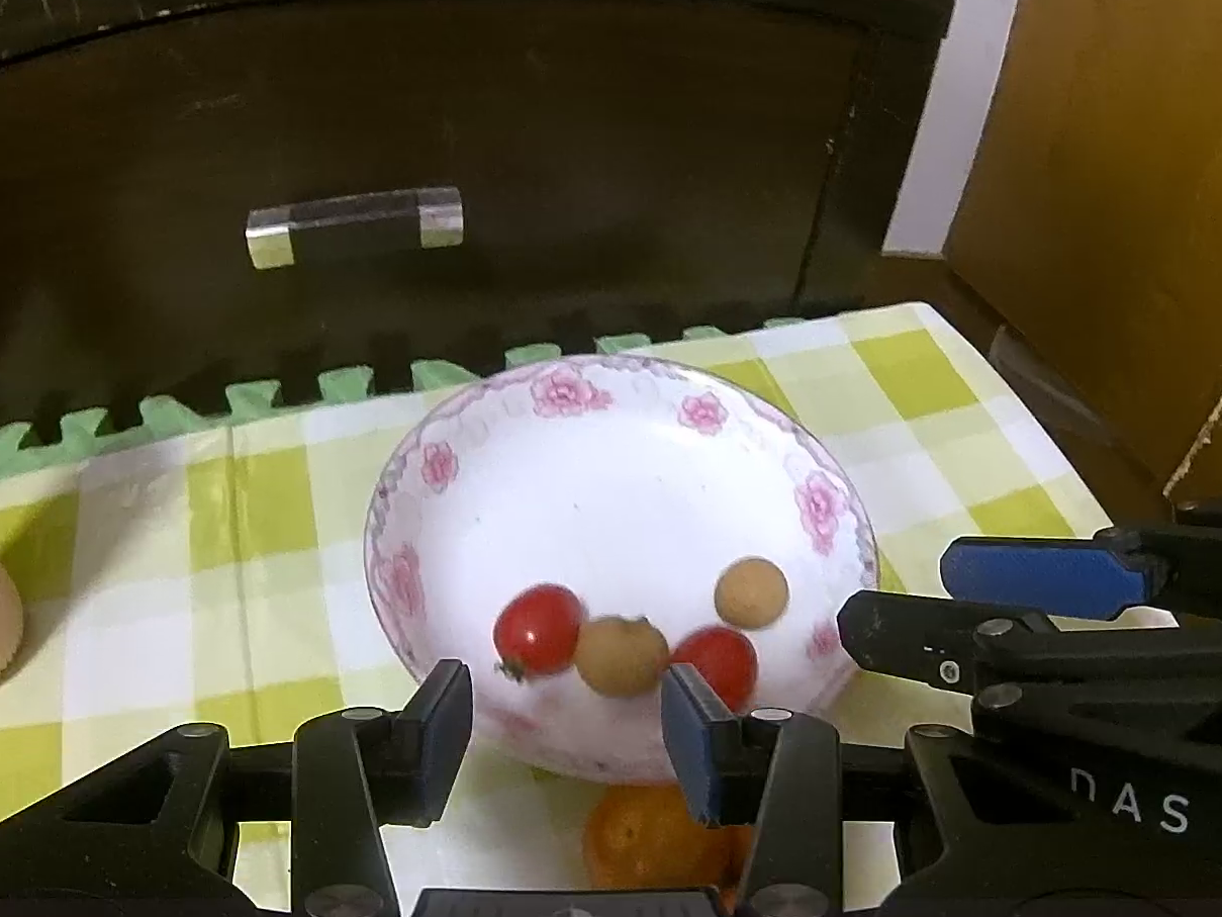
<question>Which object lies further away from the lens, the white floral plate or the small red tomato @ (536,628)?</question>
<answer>white floral plate</answer>
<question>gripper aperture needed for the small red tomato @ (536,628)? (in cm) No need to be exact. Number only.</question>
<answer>3</answer>
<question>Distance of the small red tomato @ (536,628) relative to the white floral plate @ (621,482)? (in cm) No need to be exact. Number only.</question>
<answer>9</answer>
